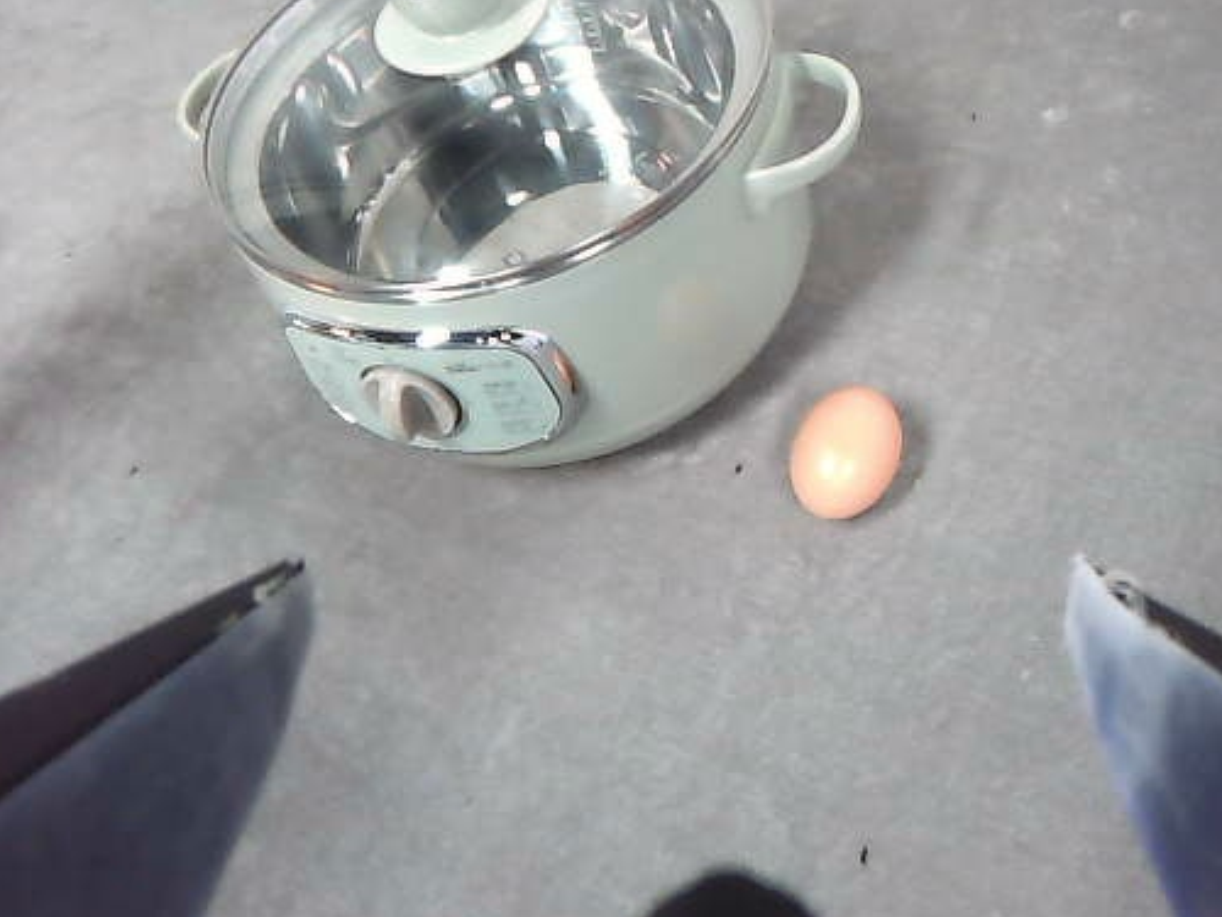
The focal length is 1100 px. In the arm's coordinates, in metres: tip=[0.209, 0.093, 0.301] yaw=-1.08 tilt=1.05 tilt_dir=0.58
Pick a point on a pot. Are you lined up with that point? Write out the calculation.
Pot: pixel (651, 319)
Spot straight below the gripper: below the image
Error right in the image ≈ -0.054 m
Error up in the image ≈ 0.214 m
Image right, in the arm's axes = (cos(yaw), sin(yaw)) = (cos(-1.08), sin(-1.08)) = (0.471, -0.882)
Image up, in the arm's axes = (-sin(yaw), cos(yaw)) = (0.882, 0.471)
Move = error right × image right + error up × image up = -0.054 × (0.471, -0.882) + 0.214 × (0.882, 0.471) = (0.163, 0.148) m
New position = tip + move = (0.209, 0.093) + (0.163, 0.148) = (0.372, 0.241) m
Distance to move = √(0.163² + 0.148²) = 0.220 m
Lined up (within 0.02 m)? 0.220 ≥ 0.02, so no
